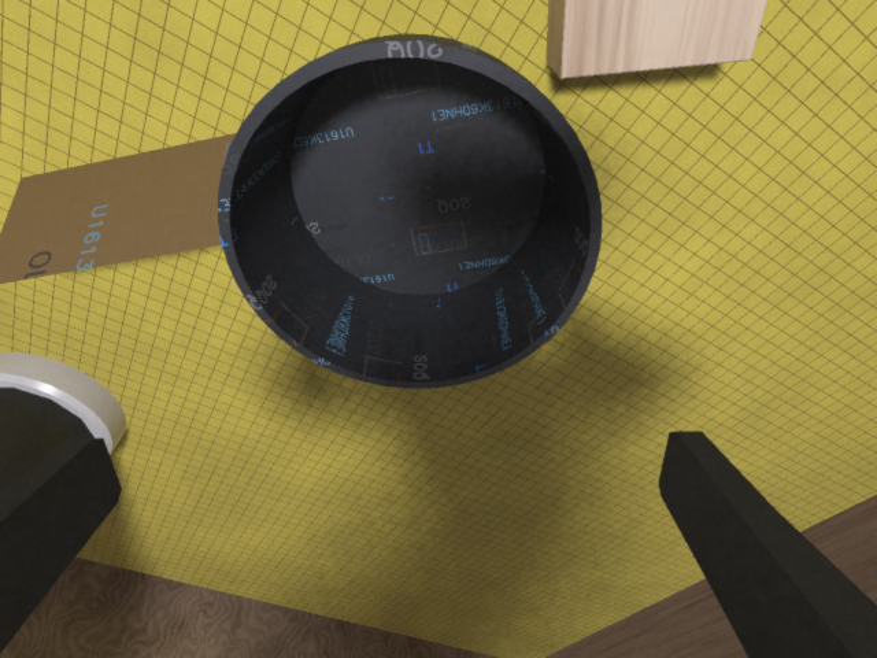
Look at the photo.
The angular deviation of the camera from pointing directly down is 38 degrees.
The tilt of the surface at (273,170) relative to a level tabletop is 83 degrees.
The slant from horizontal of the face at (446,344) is 85 degrees.
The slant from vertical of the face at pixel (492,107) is 90 degrees.
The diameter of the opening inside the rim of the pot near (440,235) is 12.1 centimetres.
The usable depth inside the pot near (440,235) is 5.7 centimetres.
